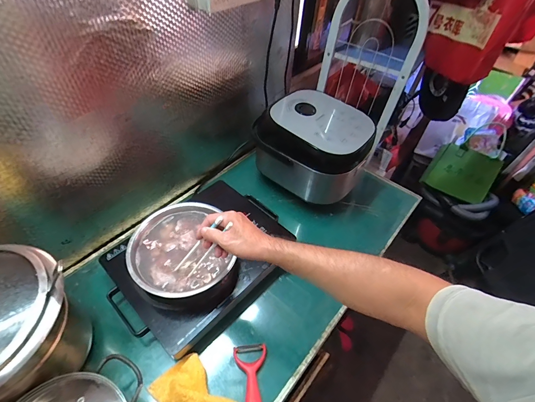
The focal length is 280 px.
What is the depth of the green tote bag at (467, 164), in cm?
163.1
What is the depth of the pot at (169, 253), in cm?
64.9
